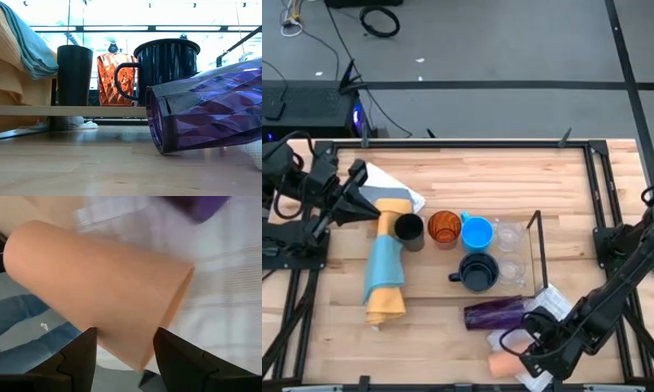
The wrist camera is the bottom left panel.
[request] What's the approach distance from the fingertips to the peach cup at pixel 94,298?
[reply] 0.4 in.
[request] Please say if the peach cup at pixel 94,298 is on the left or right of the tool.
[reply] Left.
